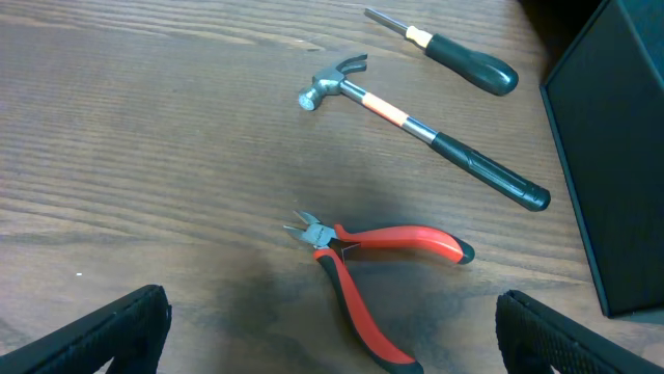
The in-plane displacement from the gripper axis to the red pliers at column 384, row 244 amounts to 0.029 m to the right and 0.043 m down.
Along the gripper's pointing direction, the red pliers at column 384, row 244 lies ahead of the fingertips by 0.090 m.
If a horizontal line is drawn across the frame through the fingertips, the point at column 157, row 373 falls below it.
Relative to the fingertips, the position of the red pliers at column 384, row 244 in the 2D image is higher.
